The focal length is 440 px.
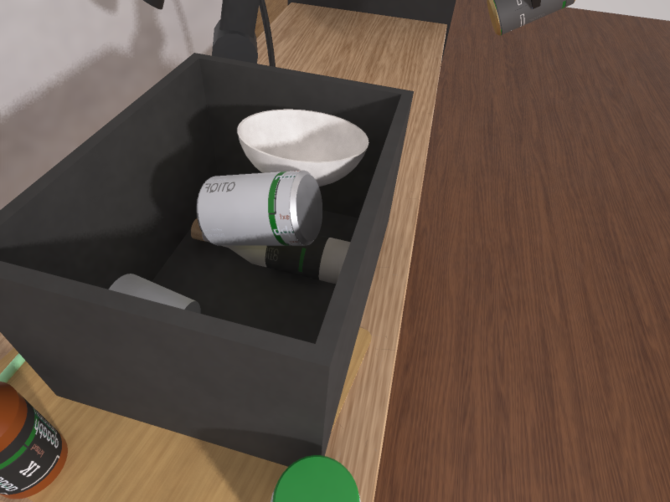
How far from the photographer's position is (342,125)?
557 mm

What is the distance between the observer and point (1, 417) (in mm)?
352

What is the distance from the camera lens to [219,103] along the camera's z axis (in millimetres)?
625

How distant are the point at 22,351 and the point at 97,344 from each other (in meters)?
0.12

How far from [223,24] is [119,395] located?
1.749 feet

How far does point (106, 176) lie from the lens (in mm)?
462

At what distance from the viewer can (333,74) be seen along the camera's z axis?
1072 millimetres

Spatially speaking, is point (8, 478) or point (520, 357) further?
point (520, 357)

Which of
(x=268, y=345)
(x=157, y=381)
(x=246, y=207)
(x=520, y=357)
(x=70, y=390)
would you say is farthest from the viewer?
(x=520, y=357)

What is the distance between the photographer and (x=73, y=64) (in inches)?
35.12

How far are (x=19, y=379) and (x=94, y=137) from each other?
285mm

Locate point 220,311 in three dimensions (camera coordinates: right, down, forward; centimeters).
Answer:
(-14.8, 7.8, 56.8)

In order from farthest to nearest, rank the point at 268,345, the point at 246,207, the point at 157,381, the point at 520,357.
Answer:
the point at 520,357 > the point at 246,207 > the point at 157,381 > the point at 268,345

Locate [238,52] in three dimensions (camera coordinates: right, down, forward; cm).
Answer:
(-14.7, -30.2, 66.9)

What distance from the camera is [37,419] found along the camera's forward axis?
394mm

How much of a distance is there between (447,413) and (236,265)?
92.4 cm

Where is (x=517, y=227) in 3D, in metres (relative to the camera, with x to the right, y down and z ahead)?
(0.774, -0.101, 1.864)

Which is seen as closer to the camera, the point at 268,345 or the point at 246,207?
the point at 268,345

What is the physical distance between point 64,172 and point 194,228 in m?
0.22

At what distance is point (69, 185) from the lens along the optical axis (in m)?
0.41

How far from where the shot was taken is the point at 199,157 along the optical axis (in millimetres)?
648

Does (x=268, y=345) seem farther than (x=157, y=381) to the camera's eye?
No

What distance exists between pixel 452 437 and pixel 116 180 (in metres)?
1.12
